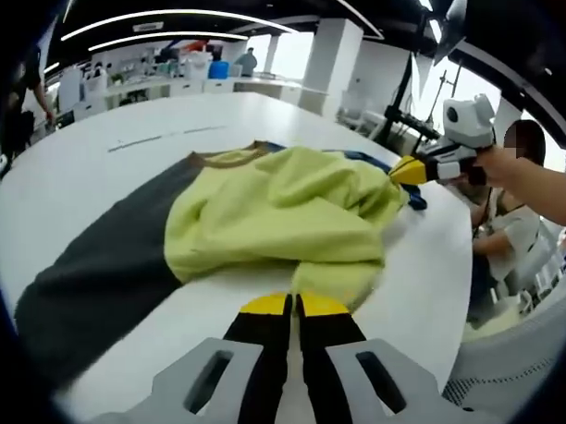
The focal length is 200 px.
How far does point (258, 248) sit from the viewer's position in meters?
0.139

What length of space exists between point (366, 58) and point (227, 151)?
191.04 inches

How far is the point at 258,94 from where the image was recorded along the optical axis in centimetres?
93.9

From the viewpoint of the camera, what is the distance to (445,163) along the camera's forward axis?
0.173m

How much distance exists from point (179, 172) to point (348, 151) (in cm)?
30.5

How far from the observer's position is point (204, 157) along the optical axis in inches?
10.75

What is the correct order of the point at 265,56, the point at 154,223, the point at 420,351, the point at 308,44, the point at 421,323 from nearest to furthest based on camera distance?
the point at 420,351 < the point at 421,323 < the point at 154,223 < the point at 308,44 < the point at 265,56

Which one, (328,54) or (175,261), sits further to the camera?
(328,54)

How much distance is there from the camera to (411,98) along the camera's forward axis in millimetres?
527

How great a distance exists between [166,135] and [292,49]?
5604 mm

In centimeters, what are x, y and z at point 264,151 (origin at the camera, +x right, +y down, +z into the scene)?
(-3.1, -10.3, 31.8)

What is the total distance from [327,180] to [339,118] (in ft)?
10.920

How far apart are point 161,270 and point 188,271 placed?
0.026 metres

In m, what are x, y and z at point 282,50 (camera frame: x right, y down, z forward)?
(-0.083, -4.625, 4.163)

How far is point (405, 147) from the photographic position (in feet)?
5.325

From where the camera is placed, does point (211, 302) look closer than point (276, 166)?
Yes

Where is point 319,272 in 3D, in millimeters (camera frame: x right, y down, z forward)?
(26, 43, 132)

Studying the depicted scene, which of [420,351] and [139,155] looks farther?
[139,155]

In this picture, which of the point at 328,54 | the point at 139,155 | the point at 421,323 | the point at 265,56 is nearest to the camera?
the point at 421,323

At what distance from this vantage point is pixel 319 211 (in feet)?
0.553

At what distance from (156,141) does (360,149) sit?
49.5cm

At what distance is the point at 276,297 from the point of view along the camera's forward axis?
0.103 m

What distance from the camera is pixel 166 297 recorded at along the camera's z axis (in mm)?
118
